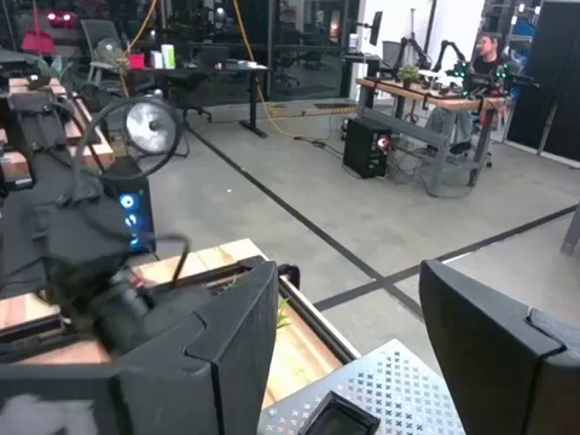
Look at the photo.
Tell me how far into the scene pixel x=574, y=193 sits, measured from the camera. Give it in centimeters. 366.9 cm
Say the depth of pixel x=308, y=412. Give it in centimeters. 43.4 cm
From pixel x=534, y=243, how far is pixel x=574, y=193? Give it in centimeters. 140.1 cm
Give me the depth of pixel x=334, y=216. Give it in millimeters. 3035 mm
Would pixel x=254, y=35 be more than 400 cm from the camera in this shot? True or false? true
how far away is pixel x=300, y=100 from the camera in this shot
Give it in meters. 5.674 m
